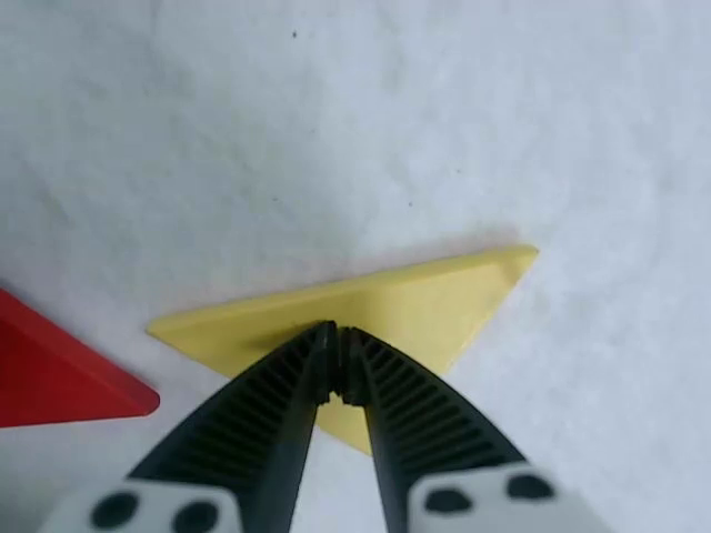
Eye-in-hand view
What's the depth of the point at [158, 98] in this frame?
11 cm

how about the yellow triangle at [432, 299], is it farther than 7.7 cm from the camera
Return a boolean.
True

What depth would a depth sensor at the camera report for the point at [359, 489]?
15 cm

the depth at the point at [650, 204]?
13 cm

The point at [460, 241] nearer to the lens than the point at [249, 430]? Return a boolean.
False

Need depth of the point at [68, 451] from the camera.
14 cm

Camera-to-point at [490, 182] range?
12 cm

